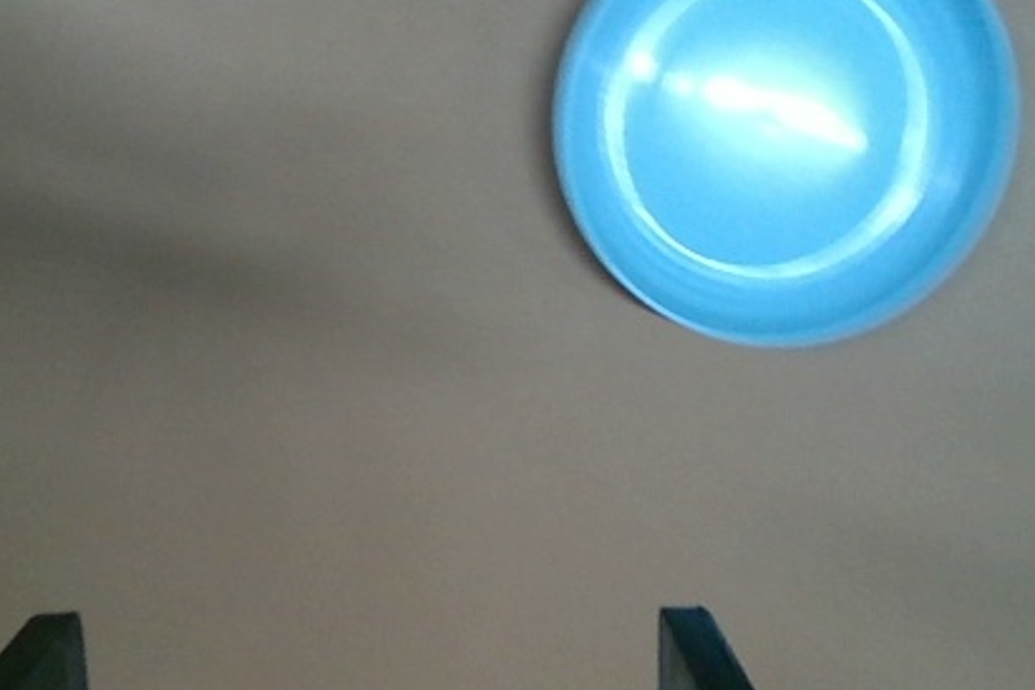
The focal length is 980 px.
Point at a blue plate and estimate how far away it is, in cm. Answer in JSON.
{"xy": [789, 101], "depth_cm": 44.2}
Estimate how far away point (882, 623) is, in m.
0.489
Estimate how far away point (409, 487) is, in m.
0.490
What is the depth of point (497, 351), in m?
0.475
